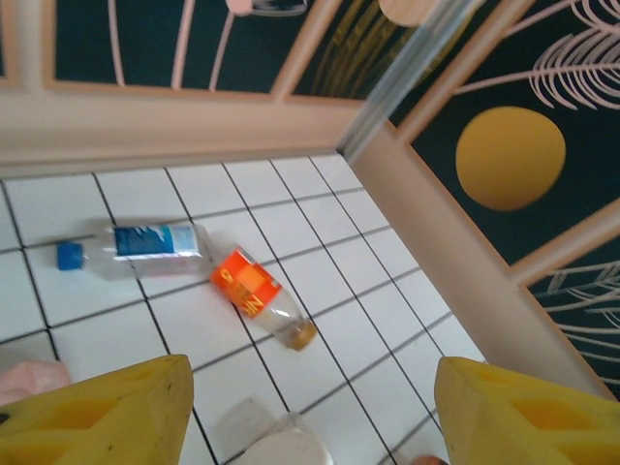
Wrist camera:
The actual distance between the metal post at x=407, y=77 and the blue-label bottle at x=136, y=250 is close to 59.7 centimeters.
Of the two, the orange-label bottle at x=260, y=295 and the metal post at x=407, y=77, the farther is the metal post.
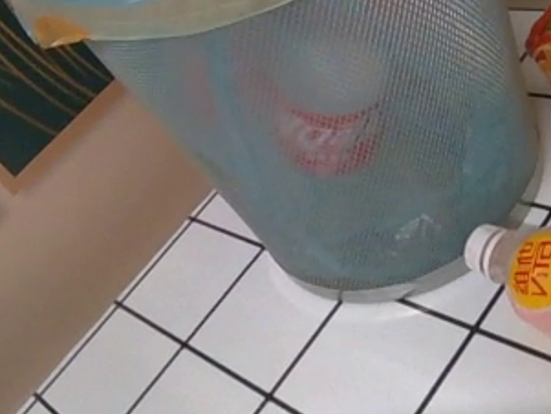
The actual distance between the point at x=367, y=312 and the bin at x=337, y=123 is close to 16.7 centimeters.
Of the two, the bin at x=337, y=123 and the point at x=367, y=312, the farther is the point at x=367, y=312.
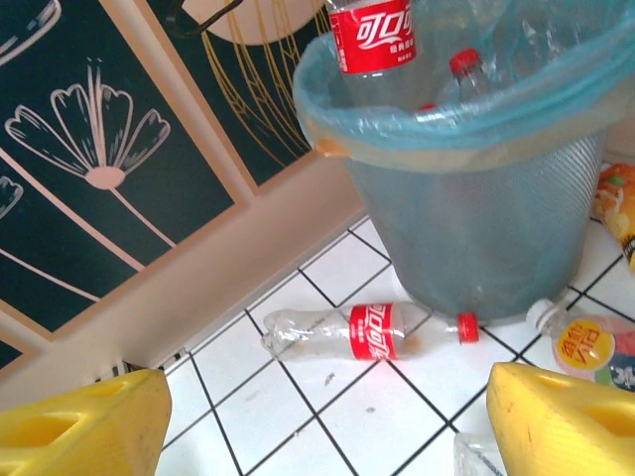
The actual distance between the bin at x=476, y=228 and the point at x=627, y=335 is close to 15.1 centimeters.
Of the two, the point at x=288, y=444 and the point at x=576, y=25, the farther is the point at x=288, y=444.
